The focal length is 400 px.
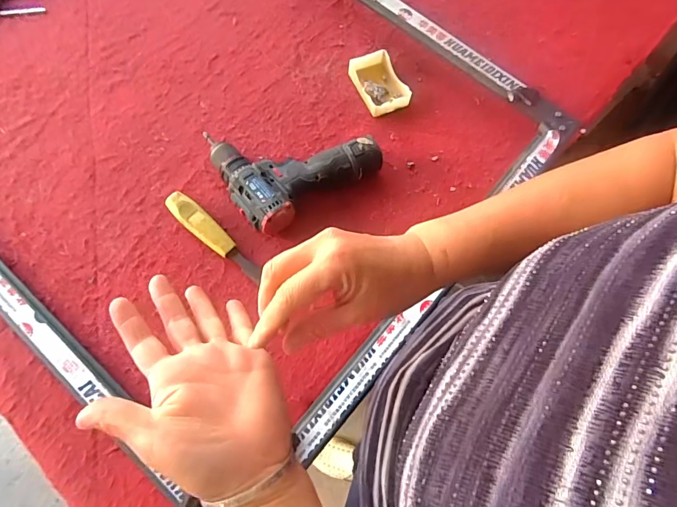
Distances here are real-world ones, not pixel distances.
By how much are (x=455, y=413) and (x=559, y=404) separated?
42 millimetres

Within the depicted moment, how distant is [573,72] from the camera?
68.1cm

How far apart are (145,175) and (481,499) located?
1.886 feet

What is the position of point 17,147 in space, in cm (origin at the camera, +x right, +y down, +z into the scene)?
(-46.5, -15.4, 58.5)

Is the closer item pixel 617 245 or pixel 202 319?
pixel 617 245

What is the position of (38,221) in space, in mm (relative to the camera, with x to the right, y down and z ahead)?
(-405, -44, 544)

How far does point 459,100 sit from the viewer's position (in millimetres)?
652

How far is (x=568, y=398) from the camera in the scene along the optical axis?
0.503ft

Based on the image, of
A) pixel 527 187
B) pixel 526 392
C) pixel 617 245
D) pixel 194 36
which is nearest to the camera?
pixel 526 392

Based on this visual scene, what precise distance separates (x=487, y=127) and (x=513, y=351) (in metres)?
0.540

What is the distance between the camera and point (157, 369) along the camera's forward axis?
0.900 ft

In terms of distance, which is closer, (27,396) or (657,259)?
(657,259)

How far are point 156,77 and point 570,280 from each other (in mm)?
663

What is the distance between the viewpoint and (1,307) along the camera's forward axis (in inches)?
19.19

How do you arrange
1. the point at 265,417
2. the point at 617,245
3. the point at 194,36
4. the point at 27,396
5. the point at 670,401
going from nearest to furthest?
the point at 670,401
the point at 617,245
the point at 265,417
the point at 27,396
the point at 194,36

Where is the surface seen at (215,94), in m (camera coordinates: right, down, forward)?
(-0.192, -0.248, 0.629)

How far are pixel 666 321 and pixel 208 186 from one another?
1.752 ft

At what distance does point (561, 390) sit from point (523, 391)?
0.014m

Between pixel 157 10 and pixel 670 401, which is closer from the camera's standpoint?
pixel 670 401

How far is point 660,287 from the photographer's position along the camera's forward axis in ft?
0.526

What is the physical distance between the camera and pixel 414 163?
59.9 cm

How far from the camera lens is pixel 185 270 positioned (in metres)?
0.522

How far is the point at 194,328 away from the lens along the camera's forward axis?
309mm
